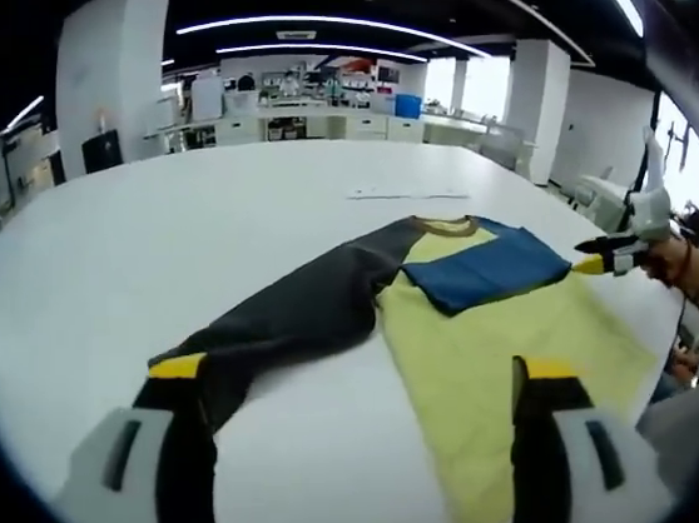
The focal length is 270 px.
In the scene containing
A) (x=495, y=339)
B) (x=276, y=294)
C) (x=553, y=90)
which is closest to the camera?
(x=495, y=339)

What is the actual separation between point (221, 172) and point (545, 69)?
4.556 metres

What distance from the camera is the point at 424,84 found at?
17.842 ft

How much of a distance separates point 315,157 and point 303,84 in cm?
578.0

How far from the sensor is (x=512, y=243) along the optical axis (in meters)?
0.393

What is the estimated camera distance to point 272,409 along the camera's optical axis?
0.180 metres

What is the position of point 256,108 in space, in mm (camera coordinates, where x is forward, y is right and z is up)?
(1974, -851, 1357)

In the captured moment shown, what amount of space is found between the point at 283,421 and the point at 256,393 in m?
0.034

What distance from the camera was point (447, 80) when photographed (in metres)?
4.907

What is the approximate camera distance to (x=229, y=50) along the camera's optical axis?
4.167 meters

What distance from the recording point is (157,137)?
5.989 ft

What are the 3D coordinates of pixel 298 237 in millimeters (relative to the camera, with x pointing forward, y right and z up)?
(388, -76, 36)

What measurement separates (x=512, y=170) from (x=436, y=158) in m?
2.088

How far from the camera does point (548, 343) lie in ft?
0.749

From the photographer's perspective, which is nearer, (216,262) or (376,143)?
(216,262)

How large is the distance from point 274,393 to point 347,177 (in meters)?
0.536

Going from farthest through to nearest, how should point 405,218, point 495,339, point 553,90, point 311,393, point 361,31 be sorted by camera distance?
point 361,31 → point 553,90 → point 405,218 → point 495,339 → point 311,393

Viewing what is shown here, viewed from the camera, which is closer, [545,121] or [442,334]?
[442,334]

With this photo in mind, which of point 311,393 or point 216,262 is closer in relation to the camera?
point 311,393

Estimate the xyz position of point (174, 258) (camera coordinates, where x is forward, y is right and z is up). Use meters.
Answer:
(0.334, -0.262, 0.002)

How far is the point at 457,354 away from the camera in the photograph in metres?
0.226

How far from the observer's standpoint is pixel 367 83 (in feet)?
16.479

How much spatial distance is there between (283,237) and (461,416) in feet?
1.071
